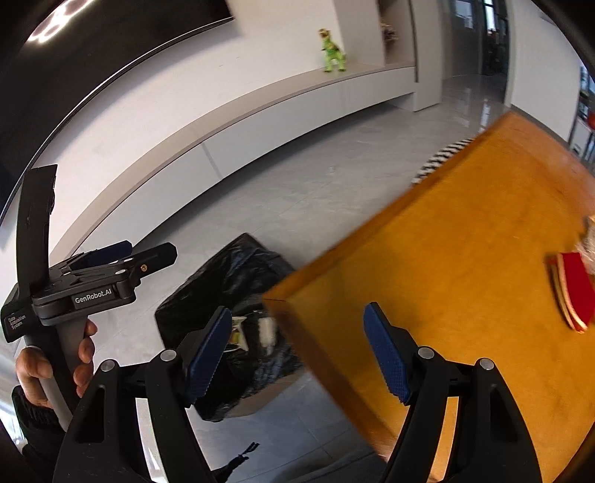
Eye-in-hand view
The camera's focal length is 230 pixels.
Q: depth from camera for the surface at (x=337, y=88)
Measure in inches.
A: 31.7 in.
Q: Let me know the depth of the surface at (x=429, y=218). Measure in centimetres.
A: 22.1 cm.
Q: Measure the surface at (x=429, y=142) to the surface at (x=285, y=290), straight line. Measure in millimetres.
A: 1198 mm.
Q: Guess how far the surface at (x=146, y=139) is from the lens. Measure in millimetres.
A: 755 mm.
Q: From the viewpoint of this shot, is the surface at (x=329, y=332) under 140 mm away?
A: Nope.
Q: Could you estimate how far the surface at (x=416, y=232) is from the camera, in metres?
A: 0.215 m.
